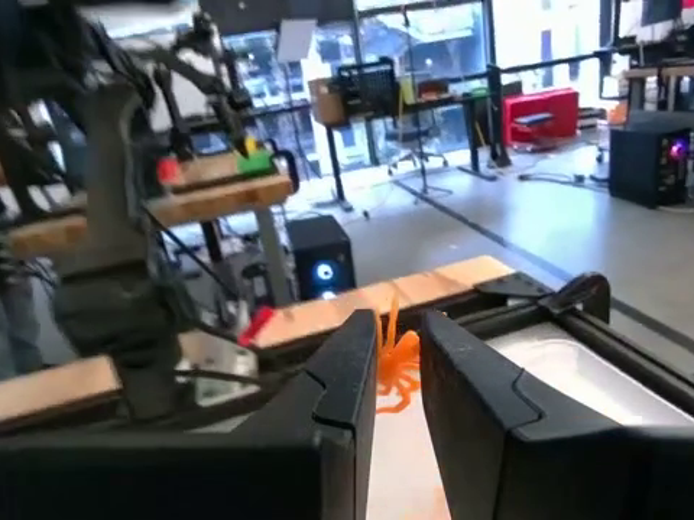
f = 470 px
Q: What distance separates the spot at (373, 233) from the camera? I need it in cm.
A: approximately 342.6cm
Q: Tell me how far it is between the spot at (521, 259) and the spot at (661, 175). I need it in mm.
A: approximately 1124mm
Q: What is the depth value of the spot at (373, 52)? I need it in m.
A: approximately 3.859m
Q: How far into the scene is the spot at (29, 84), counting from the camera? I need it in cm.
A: approximately 26.5cm
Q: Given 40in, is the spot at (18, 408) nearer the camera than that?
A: yes
